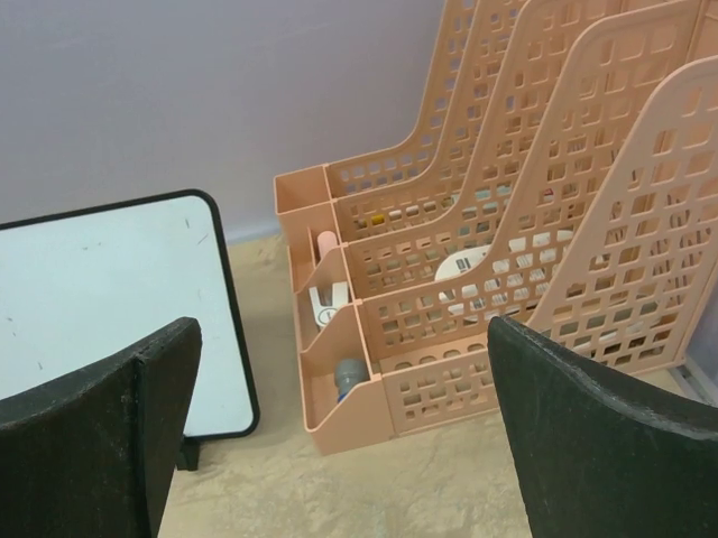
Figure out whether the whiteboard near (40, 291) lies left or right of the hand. left
